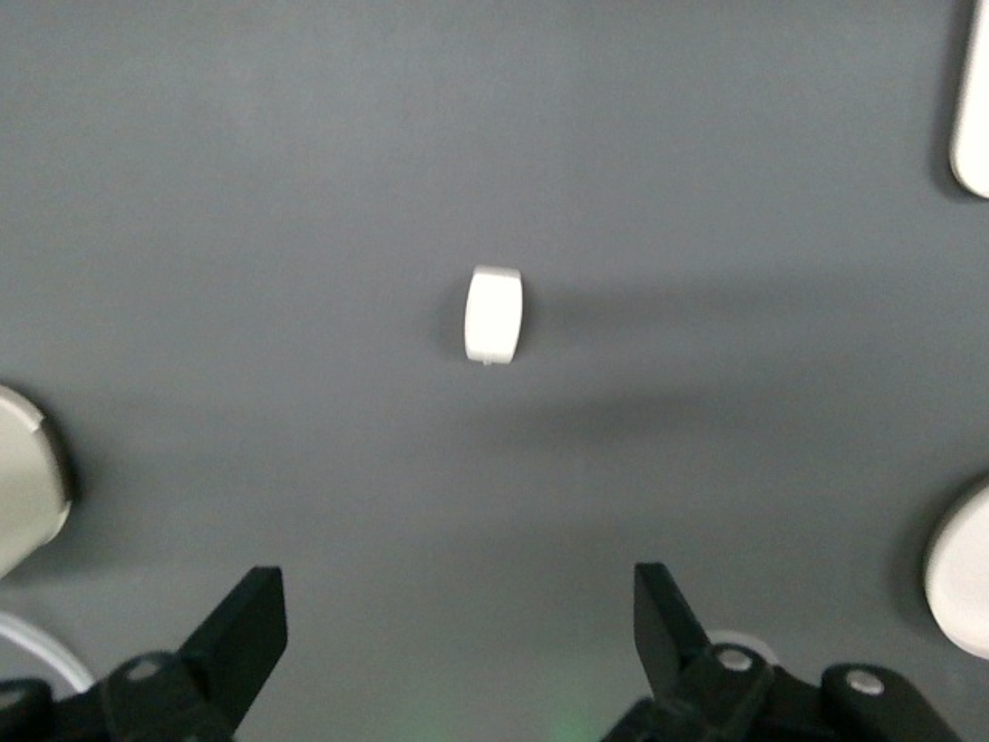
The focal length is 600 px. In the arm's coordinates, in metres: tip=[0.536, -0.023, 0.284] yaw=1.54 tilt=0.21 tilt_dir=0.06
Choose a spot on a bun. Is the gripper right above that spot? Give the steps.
Bun: at (493, 317)
Spot straight below the gripper: (476, 352)
Gap right in the picture ≈ 0.013 m
Gap up in the picture ≈ 0.025 m
Picture right, in the arm's axes = (cos(yaw), sin(yaw)) = (cos(1.54), sin(1.54)) = (0.031, 1.000)
Picture up, in the arm's axes = (-sin(yaw), cos(yaw)) = (-1.000, 0.031)
Move = gap right · picture right + gap up · picture up = 0.013 · (0.031, 1.000) + 0.025 · (-1.000, 0.031) = (-0.025, 0.014) m
New position = tip + move = (0.536, -0.023) + (-0.025, 0.014) = (0.511, -0.009) m
Length of the move = √((-0.025)² + 0.014²) = 0.029 m
Lined up (within 0.02 m)? 0.029 ≥ 0.02, so no
